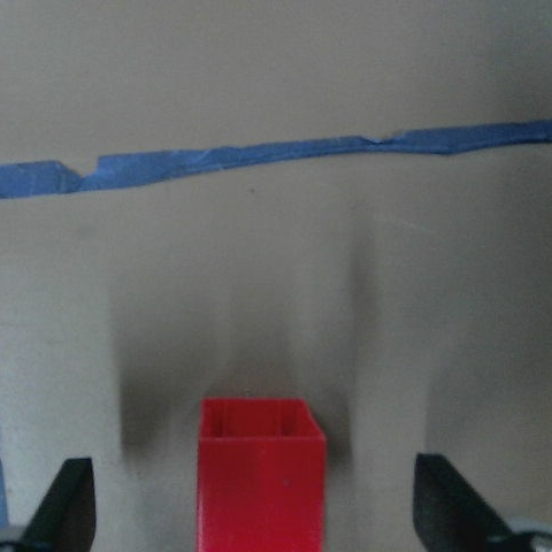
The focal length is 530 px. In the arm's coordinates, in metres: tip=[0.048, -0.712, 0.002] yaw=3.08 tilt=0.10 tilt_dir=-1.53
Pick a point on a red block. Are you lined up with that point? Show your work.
Red block: pixel (261, 472)
Where the gripper would land: (252, 472)
Offset right in the picture ≈ 0.001 m
Offset up in the picture ≈ 0.011 m
Picture right, in the arm's axes = (cos(yaw), sin(yaw)) = (cos(3.08), sin(3.08)) = (-0.998, 0.062)
Picture up, in the arm's axes = (-sin(yaw), cos(yaw)) = (-0.062, -0.998)
Move = offset right * picture right + offset up * picture up = 0.001 * (-0.998, 0.062) + 0.011 * (-0.062, -0.998) = (-0.002, -0.011) m
Goal = tip + move = (0.048, -0.712) + (-0.002, -0.011) = (0.046, -0.723) m
Length of the move = sqrt((-0.002)^2 + (-0.011)^2) = 0.011 m
Lined up (within 0.02 m)? 0.011 < 0.02, so yes
